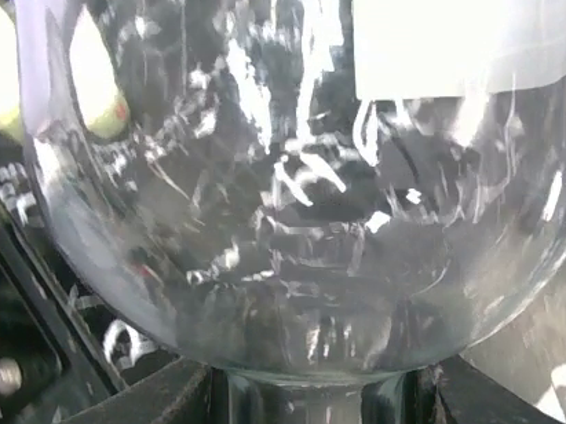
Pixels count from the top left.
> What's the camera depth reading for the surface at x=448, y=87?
about 7.9 cm
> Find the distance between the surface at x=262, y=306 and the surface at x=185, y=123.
about 2.7 cm
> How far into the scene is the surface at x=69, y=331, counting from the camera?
about 40.6 cm
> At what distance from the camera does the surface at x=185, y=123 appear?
about 8.3 cm
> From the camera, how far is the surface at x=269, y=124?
about 8.1 cm
